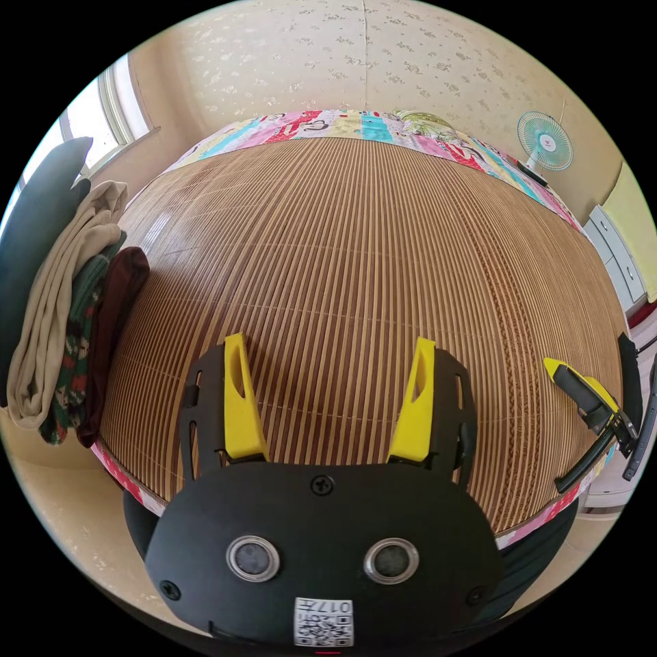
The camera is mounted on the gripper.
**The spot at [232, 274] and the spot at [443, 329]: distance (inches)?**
About 9.9 in

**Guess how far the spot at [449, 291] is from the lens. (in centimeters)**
About 20.3 cm

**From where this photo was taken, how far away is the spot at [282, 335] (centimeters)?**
About 18.2 cm

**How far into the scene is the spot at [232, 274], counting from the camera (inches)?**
About 8.4 in

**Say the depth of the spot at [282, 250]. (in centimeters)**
About 22.6 cm

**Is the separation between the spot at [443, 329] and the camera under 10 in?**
Yes

